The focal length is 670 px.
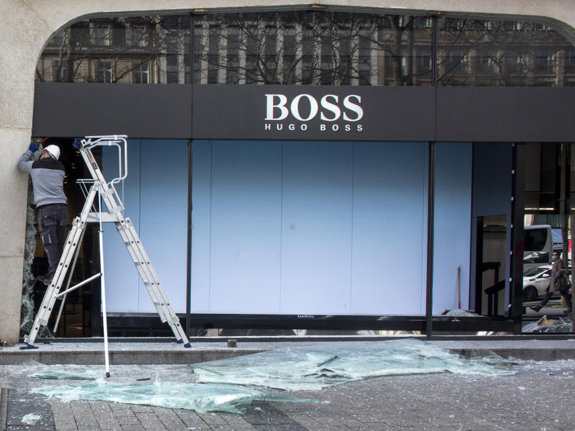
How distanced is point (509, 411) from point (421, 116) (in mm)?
4104

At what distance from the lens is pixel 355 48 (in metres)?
8.66

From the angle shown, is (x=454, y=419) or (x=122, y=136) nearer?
(x=454, y=419)

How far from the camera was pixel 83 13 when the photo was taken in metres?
8.31

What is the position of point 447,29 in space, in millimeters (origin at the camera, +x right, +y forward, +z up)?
(2070, 8674, 2406)

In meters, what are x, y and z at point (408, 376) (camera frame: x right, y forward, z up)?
(1.26, 6.98, -1.68)

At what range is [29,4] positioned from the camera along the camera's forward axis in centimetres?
815

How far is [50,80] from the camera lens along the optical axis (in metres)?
8.34

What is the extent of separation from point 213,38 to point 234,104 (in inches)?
36.4

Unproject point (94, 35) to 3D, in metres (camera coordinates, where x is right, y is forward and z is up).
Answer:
(-2.40, 8.44, 2.25)

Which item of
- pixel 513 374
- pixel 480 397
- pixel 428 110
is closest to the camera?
pixel 480 397

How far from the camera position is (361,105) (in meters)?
8.44

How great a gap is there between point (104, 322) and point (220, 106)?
303 centimetres

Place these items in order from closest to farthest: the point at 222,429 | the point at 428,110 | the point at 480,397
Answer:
1. the point at 222,429
2. the point at 480,397
3. the point at 428,110

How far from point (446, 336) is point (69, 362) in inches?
183

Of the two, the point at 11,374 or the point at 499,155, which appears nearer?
the point at 11,374

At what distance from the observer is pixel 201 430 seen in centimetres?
489

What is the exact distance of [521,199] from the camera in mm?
8943

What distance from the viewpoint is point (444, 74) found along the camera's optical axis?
8612 millimetres

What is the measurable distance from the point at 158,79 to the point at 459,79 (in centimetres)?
385

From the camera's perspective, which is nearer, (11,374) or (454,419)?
(454,419)

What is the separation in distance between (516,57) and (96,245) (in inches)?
241

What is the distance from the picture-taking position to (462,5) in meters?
8.56
